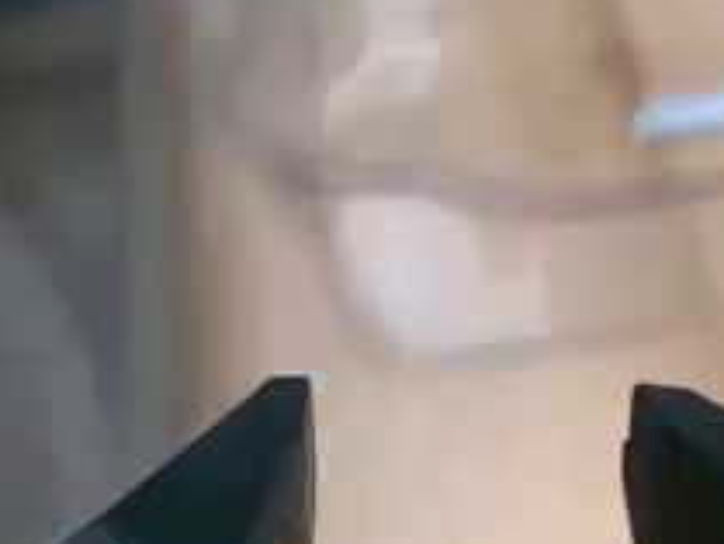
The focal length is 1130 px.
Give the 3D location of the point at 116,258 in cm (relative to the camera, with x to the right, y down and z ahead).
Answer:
(-6.9, -0.4, 31.9)

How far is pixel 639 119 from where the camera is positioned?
31.8 cm

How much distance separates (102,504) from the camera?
28.6 centimetres

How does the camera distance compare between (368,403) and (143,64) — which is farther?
(143,64)

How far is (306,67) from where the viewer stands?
1.121ft

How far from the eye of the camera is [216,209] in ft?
1.058

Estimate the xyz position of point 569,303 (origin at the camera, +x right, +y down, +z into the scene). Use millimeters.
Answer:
(54, 8, 295)

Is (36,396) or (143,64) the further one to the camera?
(143,64)

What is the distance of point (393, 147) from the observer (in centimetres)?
32.5

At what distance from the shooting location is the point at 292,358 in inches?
11.75

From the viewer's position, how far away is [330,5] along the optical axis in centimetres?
35.2

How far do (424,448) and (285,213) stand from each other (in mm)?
80

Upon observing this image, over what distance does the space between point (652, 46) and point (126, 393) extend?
18.0 cm

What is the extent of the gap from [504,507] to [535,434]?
2.0cm

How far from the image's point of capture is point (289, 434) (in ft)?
0.303

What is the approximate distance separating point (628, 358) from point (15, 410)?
0.161 metres

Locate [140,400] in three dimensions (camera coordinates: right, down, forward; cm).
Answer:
(-5.8, 3.3, 29.8)

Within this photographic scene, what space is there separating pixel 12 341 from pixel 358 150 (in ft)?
0.361

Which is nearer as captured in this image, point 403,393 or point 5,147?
point 403,393

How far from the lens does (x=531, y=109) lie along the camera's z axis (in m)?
0.325

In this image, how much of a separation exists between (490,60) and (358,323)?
9.3 cm
